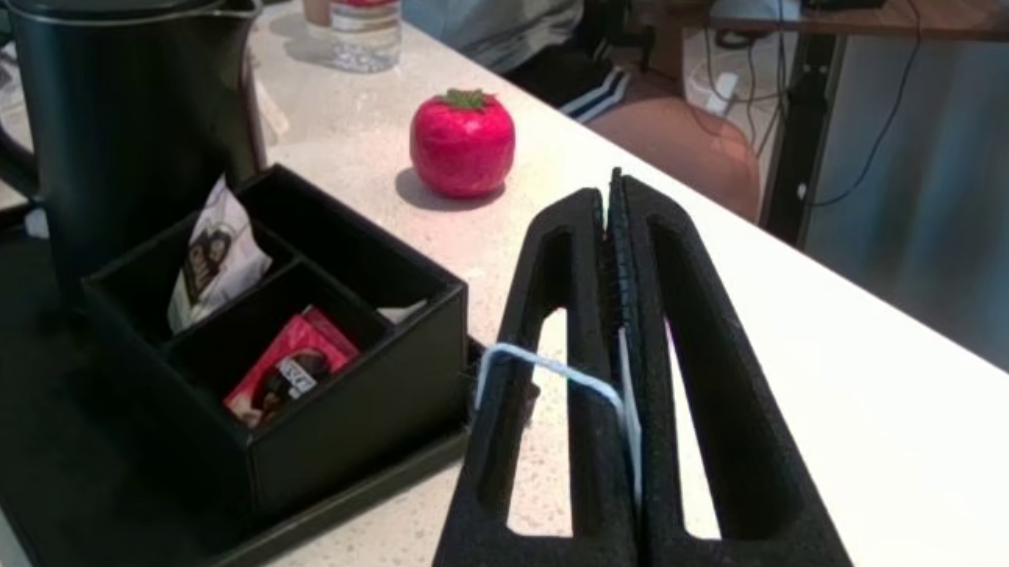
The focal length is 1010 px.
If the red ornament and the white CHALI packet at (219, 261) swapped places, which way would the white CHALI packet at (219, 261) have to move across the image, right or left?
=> right
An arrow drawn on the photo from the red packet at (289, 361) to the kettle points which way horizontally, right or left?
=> left
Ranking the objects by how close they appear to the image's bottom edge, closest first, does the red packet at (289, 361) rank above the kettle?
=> yes
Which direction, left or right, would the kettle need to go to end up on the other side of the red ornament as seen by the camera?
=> right
